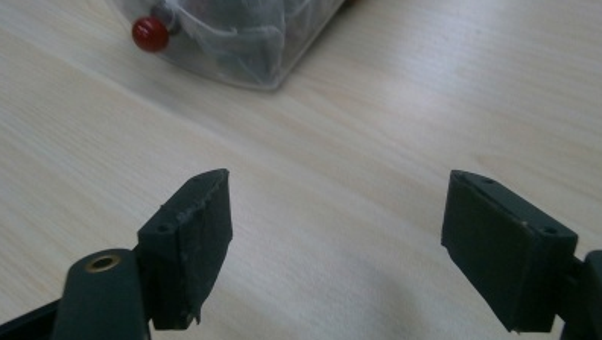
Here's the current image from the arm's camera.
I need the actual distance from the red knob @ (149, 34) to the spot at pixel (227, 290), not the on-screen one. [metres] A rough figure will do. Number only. 0.13
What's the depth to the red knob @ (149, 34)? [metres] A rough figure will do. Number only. 0.16
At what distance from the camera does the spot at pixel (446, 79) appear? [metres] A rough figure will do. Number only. 0.20
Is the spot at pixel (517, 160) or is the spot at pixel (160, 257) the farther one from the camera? spot at pixel (517, 160)
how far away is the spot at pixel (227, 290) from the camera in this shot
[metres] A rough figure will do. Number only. 0.13
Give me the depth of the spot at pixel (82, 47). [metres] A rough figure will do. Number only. 0.21
